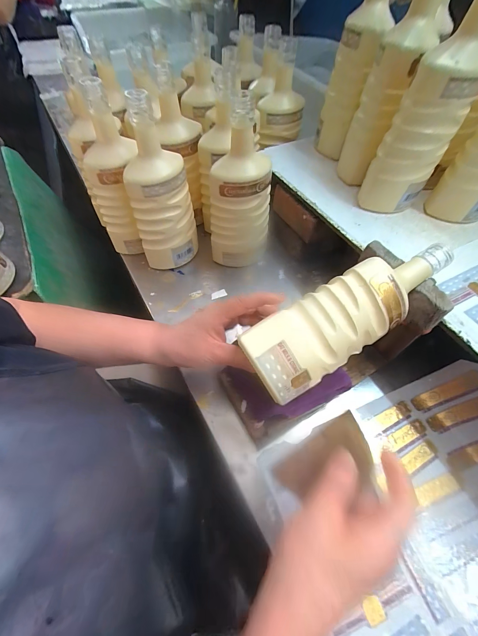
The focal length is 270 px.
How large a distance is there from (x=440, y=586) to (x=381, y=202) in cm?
46.9

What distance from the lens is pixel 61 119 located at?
75.9 cm

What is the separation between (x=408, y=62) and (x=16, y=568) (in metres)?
0.584

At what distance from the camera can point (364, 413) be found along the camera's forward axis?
14.86 inches

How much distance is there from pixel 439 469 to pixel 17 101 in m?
1.672

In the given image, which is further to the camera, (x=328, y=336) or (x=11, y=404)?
(x=328, y=336)

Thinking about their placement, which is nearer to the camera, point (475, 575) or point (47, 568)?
point (47, 568)

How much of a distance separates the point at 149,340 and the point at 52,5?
126.5cm

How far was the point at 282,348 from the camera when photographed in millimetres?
262

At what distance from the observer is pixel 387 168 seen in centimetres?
36.6

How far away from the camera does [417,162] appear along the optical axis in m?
0.357

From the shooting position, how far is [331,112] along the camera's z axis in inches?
18.00

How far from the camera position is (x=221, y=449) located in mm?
356

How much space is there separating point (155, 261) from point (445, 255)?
42.8cm

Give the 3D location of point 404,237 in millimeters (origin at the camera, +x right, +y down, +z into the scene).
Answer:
(239, -116, 394)

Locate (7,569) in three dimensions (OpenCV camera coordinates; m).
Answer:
(-0.118, 0.128, 0.139)

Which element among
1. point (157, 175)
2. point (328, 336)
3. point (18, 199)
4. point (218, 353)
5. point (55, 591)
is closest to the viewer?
point (55, 591)

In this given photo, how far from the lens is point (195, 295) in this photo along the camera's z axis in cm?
48.0

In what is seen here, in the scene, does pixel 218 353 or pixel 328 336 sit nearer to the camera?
pixel 328 336

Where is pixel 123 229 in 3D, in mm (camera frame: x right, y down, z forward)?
(-201, -154, 475)

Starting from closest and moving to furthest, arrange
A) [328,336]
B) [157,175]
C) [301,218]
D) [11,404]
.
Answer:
[11,404], [328,336], [157,175], [301,218]

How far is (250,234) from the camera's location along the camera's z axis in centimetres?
46.4

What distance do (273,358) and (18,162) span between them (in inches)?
33.52
